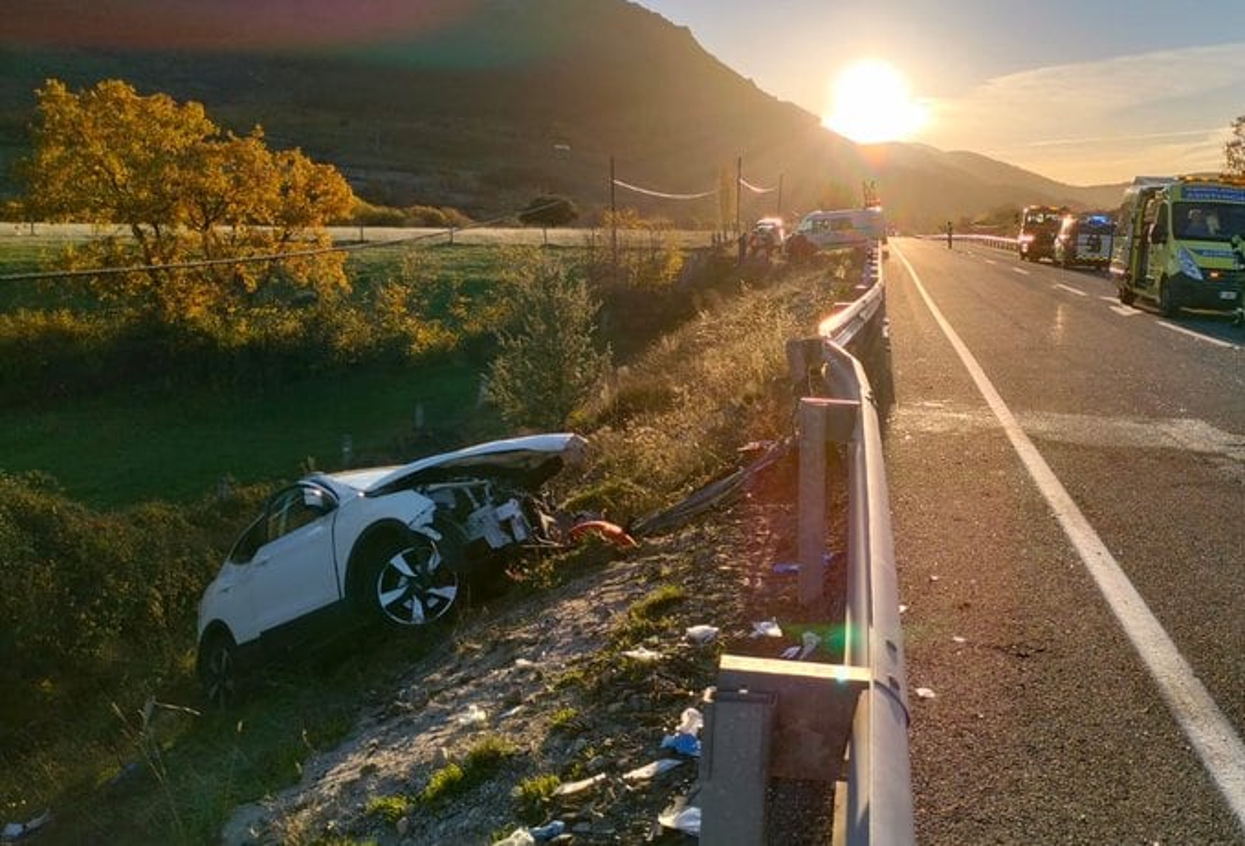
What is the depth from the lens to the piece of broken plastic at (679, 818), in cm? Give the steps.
Edge pixels: (658, 814), (701, 825)
Actual size across the view: about 14.1 cm
Size in the image = sqrt((701 - 658)^2 + (825 - 814)^2) = 44 px
Focal length: about 1060 px
Distance from the camera = focal length * actual size / size in the image = 1060 * 14.1 / 44 = 339.7 cm
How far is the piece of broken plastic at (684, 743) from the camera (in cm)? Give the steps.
Edge pixels: (662, 741), (701, 747)
Actual size across the view: about 14.8 cm
Size in the image = sqrt((701 - 662)^2 + (747 - 741)^2) = 39 px
Distance from the camera = focal length * actual size / size in the image = 1060 * 14.8 / 39 = 402.3 cm
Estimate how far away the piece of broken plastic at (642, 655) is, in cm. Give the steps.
Edge pixels: (622, 652), (661, 657)
Actual size across the view: about 18.7 cm
Size in the image = sqrt((661 - 622)^2 + (657 - 652)^2) = 39 px
Distance from the camera = focal length * actual size / size in the image = 1060 * 18.7 / 39 = 508.3 cm
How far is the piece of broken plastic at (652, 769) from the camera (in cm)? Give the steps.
Edge pixels: (625, 781), (679, 759)
Actual size across the view: about 21.0 cm
Size in the image = sqrt((679 - 625)^2 + (781 - 759)^2) = 58 px
Distance from the camera = focal length * actual size / size in the image = 1060 * 21.0 / 58 = 383.8 cm
